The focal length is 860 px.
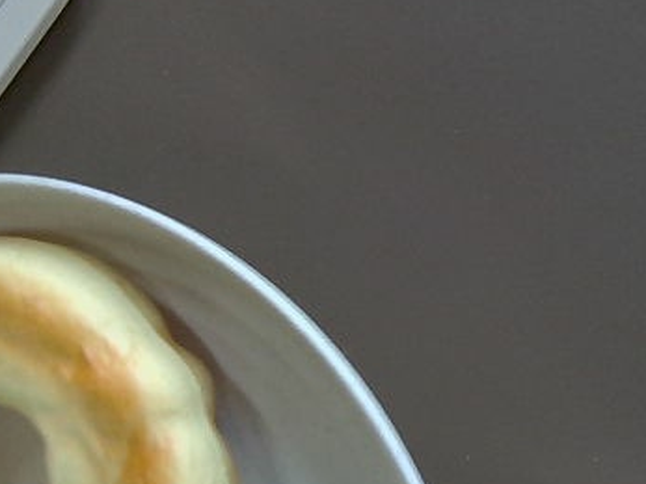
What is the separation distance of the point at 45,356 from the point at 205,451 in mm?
38

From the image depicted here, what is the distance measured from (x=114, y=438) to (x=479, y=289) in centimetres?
15.8

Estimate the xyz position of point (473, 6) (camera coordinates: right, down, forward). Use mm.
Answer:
(53, -82, 297)

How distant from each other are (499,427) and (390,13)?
15.4cm

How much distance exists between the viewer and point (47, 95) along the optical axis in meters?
0.41

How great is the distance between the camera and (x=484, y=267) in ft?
0.98

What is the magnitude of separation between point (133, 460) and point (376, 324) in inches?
6.20

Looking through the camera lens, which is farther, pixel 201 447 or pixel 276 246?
pixel 276 246

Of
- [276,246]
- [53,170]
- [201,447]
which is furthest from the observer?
[53,170]

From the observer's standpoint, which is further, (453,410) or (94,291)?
(453,410)

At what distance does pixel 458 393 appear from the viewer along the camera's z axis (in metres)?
0.31

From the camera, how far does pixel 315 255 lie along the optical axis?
0.33 metres

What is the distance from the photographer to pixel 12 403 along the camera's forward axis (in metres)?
0.19

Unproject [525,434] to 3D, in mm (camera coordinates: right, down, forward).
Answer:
(70, 67, 294)

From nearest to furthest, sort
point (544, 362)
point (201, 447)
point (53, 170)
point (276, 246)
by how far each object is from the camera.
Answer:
point (201, 447) < point (544, 362) < point (276, 246) < point (53, 170)

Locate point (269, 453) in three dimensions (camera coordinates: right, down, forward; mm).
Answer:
(-12, 47, 192)

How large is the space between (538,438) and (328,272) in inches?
3.90

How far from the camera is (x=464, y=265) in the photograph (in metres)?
0.30

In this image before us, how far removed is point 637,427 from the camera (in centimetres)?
27.4

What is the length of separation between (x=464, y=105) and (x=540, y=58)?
3.1cm

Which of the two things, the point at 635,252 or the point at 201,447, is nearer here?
the point at 201,447

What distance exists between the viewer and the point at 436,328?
310 mm

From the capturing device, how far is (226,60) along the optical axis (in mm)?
353
